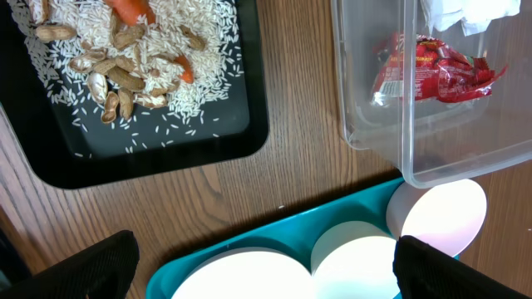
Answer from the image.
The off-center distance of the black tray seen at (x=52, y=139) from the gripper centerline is 178 mm to the left.
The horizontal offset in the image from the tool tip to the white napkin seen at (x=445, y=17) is 161 mm to the right.
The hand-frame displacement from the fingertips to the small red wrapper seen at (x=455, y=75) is 192 mm to the right, 20 mm up and 209 mm forward.
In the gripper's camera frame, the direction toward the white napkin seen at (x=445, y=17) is up.
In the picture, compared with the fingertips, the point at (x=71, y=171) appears higher.
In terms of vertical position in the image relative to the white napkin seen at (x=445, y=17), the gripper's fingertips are further down.
